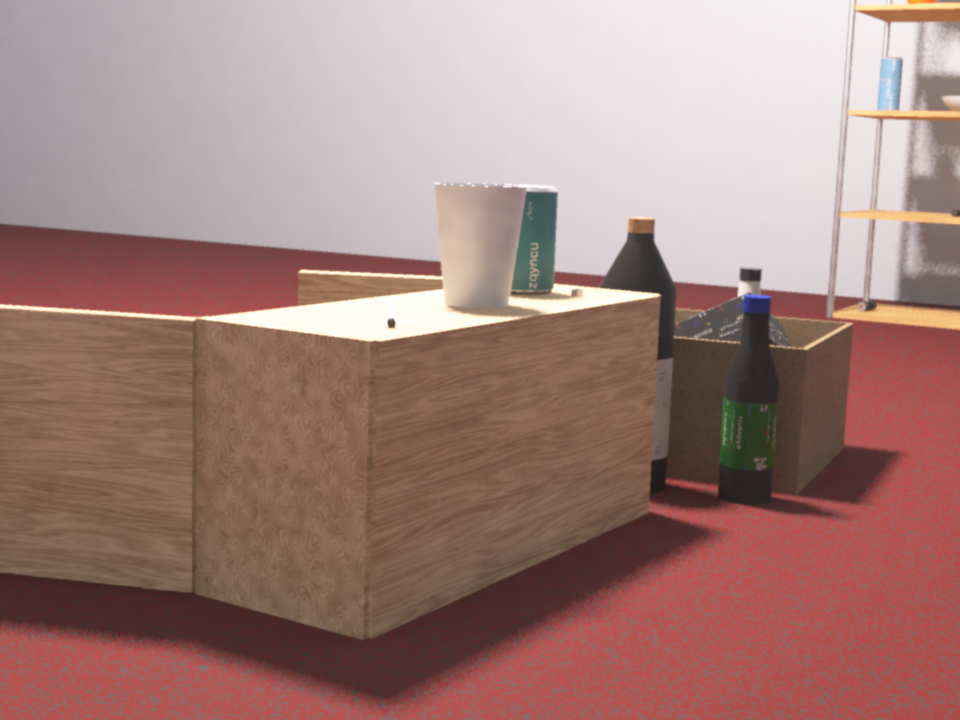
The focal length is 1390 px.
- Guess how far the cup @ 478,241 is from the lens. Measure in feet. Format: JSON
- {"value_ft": 4.2}
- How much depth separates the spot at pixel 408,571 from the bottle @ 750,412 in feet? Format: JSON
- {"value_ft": 1.3}
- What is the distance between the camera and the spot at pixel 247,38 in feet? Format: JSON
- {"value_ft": 16.3}
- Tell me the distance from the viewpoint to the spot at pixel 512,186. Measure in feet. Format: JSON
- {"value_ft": 4.4}
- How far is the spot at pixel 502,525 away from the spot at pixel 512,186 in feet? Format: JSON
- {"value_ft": 1.1}
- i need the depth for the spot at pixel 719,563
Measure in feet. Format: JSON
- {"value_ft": 4.3}
